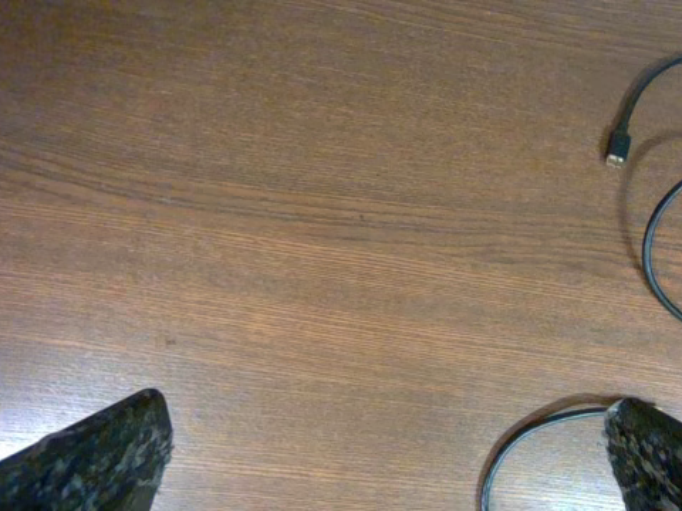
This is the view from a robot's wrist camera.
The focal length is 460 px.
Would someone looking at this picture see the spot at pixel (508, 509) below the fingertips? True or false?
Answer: True
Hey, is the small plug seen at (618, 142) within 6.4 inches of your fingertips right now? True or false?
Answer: False
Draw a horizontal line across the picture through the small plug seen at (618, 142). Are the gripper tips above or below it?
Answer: Below
